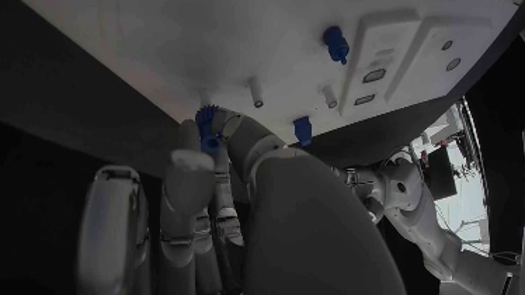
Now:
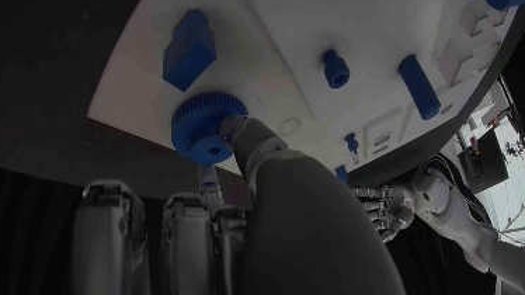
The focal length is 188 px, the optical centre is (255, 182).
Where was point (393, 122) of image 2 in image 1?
[400, 40]
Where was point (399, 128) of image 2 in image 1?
[398, 66]
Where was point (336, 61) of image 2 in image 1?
moved
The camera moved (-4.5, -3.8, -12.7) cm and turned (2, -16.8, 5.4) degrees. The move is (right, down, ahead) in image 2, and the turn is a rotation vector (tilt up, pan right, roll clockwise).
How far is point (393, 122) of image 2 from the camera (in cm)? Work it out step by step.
Same point in image 1: (400, 40)
Lens distortion: too large to triangulate
Depth ≈ 20.0 cm
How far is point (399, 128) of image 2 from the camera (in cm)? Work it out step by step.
Same point in image 1: (398, 66)
Lens distortion: too large to triangulate
Depth ≈ 22.4 cm
